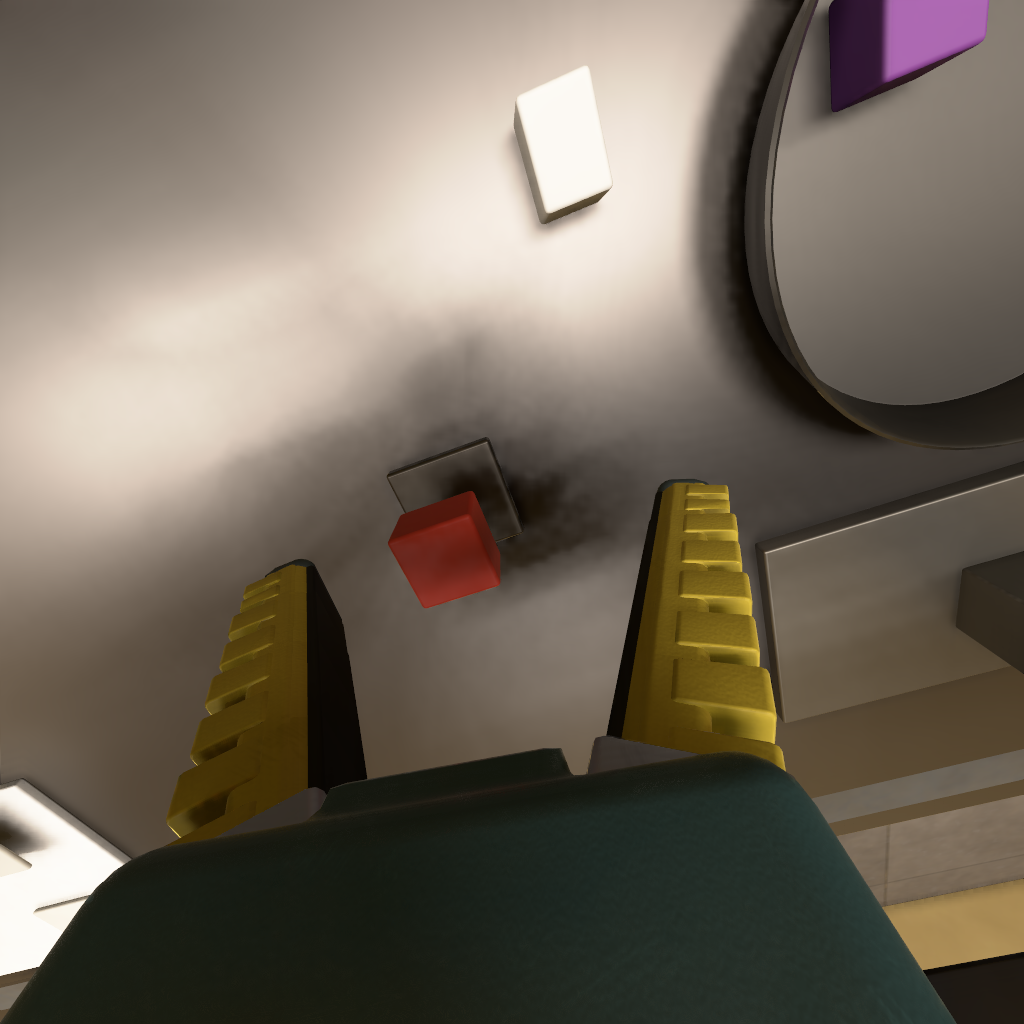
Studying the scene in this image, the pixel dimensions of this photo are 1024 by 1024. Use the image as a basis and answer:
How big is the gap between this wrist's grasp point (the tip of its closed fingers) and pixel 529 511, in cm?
11.6

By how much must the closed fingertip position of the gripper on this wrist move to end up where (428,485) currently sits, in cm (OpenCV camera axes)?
(-3.9, -3.0, 9.6)

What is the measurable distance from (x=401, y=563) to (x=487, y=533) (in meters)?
0.041

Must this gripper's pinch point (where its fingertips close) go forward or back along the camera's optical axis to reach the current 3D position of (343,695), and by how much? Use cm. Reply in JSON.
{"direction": "back", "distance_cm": 3.8}

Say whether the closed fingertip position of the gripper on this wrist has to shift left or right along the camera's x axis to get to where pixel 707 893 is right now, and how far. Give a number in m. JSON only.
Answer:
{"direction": "right", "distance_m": 0.023}

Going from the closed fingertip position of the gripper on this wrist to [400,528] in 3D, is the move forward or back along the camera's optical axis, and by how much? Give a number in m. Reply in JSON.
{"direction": "forward", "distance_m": 0.048}

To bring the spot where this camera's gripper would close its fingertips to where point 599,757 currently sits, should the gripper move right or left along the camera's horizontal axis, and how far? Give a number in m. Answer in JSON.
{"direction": "right", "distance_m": 0.018}

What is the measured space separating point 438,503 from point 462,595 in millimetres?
43

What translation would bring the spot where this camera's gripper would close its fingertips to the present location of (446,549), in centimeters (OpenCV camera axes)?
(-2.1, 0.1, 4.2)

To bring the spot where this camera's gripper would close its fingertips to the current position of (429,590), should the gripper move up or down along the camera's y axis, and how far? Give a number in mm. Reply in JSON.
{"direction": "down", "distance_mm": 20}

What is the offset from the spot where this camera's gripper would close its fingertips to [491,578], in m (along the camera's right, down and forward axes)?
(-0.002, 0.014, 0.049)

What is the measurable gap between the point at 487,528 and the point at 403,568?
0.140 feet

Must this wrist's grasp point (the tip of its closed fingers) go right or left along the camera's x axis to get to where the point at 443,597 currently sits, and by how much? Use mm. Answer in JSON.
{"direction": "left", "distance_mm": 23}

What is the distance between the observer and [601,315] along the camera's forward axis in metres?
0.209

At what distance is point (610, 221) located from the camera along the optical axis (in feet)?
0.632

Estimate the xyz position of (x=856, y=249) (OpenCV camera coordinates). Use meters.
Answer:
(0.157, -0.120, 0.196)

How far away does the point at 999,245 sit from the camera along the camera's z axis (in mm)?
197

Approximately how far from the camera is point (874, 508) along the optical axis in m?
0.256

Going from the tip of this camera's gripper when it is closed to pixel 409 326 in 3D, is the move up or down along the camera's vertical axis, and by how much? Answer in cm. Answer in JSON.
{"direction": "up", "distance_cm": 10.5}

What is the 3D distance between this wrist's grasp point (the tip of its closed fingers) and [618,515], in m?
0.137
